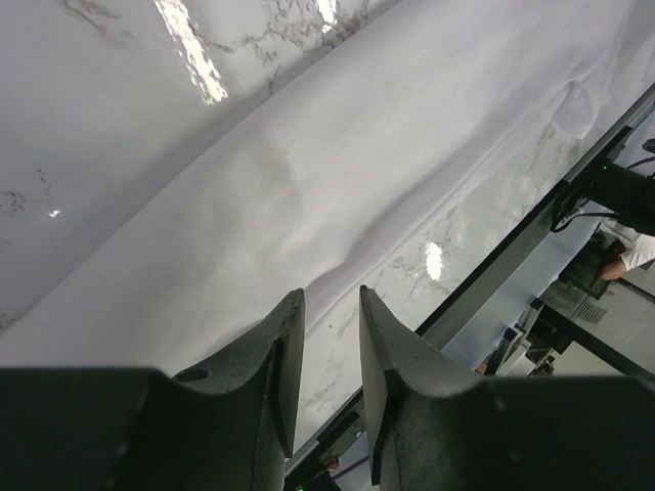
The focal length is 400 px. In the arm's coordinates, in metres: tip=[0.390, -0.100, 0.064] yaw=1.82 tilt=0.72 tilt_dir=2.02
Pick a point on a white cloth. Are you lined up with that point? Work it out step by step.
White cloth: pixel (379, 138)
Spot straight below the gripper: (258, 233)
Offset right in the image ≈ 0.077 m
Offset up in the image ≈ 0.016 m
Image right, in the arm's axes = (cos(yaw), sin(yaw)) = (cos(1.82), sin(1.82)) = (-0.247, 0.969)
Image up, in the arm's axes = (-sin(yaw), cos(yaw)) = (-0.969, -0.247)
Move = offset right · image right + offset up · image up = 0.077 · (-0.247, 0.969) + 0.016 · (-0.969, -0.247) = (-0.035, 0.071) m
Goal = tip + move = (0.390, -0.100) + (-0.035, 0.071) = (0.355, -0.029) m
Distance to move = √((-0.035)² + 0.071²) = 0.079 m
Lined up (within 0.02 m)? 0.079 ≥ 0.02, so no
